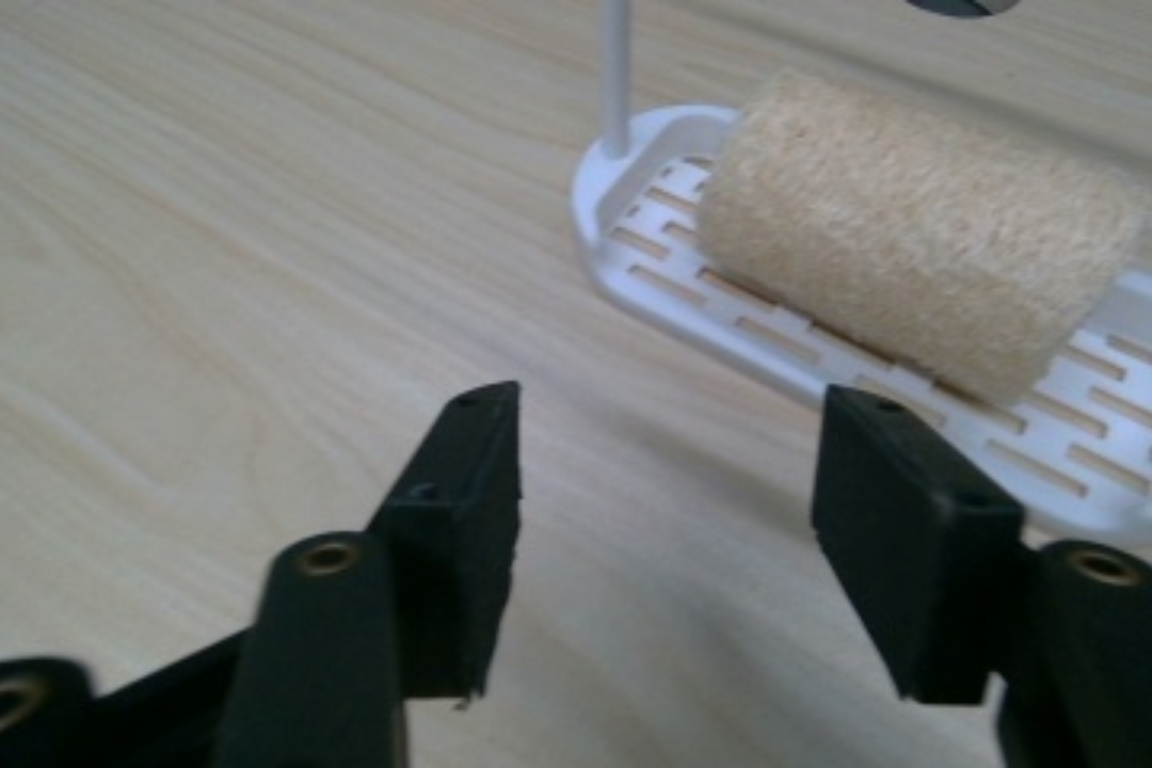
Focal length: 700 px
[request] Along its longest axis, how long is the loofah roll?
[reply] 7.5cm.
[request] how far away is the loofah roll from the camera in this shot
[reply] 13.0cm.
[request] For my lab report, what is the width of the loofah roll?
[reply] 4.7cm.
